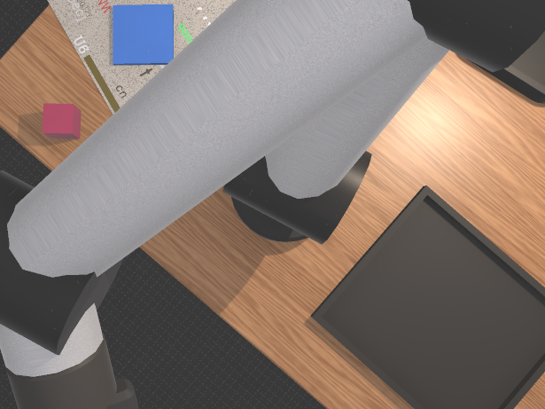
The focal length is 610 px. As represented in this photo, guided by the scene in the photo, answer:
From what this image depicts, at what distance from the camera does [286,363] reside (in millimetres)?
681

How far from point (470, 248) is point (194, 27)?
40.1 centimetres

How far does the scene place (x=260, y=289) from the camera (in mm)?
685

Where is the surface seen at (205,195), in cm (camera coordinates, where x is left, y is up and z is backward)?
(3.8, 0.5, -34.3)

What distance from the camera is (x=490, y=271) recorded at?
698 millimetres

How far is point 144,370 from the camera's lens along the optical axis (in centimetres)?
125.5

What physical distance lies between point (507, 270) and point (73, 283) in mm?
504

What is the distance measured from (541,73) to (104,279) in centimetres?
55.4

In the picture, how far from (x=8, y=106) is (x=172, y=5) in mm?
221

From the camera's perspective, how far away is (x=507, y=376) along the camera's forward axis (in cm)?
69.0

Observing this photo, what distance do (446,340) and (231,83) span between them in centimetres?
50.0

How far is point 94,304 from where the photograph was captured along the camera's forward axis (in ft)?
1.430

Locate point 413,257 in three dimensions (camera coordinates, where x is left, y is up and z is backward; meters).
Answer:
(-0.157, -0.059, -0.694)

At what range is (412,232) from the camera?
696 mm

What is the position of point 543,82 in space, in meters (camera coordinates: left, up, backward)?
(-0.309, 0.139, -0.717)

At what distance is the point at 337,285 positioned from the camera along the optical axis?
0.689 metres

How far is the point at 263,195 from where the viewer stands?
520 millimetres
